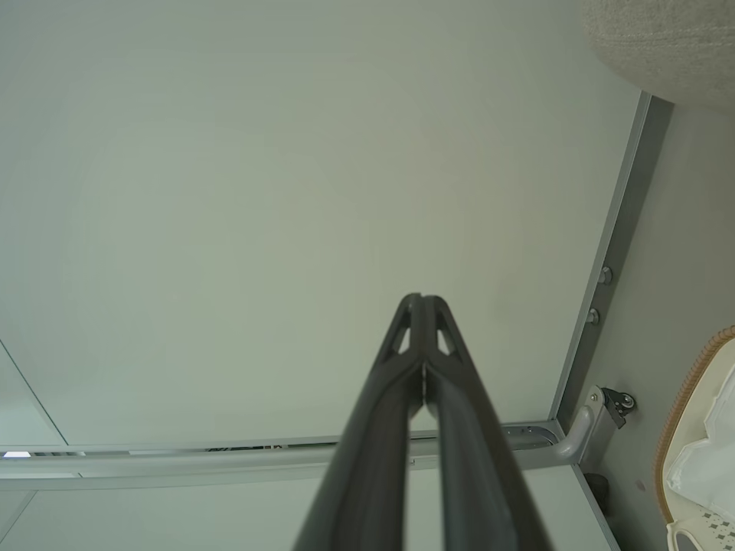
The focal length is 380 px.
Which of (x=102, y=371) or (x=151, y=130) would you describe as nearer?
(x=151, y=130)

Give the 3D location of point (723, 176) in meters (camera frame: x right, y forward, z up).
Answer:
(0.500, 0.459, 0.140)

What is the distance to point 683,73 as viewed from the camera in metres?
0.202

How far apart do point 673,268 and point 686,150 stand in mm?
189

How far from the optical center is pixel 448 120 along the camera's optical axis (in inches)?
22.10

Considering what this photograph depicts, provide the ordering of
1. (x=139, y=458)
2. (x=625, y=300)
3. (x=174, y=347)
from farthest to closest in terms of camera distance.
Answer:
(x=139, y=458) > (x=174, y=347) > (x=625, y=300)

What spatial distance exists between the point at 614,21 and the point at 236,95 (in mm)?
487

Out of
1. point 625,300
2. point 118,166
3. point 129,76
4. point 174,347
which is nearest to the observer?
point 129,76

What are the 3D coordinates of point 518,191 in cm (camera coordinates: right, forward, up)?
(25.7, 60.8, 14.2)

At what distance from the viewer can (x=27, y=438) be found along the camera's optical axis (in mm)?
872

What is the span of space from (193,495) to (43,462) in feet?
1.121

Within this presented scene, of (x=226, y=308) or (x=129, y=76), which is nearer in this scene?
(x=129, y=76)

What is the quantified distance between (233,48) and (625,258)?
0.762 m

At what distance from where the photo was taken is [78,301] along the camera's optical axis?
0.713m

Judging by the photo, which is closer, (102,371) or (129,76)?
(129,76)

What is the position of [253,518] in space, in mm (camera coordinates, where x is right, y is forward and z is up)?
(-221, 745, -473)

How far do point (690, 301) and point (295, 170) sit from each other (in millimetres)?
656

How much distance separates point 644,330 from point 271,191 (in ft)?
2.306

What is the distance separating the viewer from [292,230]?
654mm

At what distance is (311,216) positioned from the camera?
25.28 inches

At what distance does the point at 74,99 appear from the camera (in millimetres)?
553

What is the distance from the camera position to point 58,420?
858mm

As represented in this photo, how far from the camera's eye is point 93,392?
32.26 inches
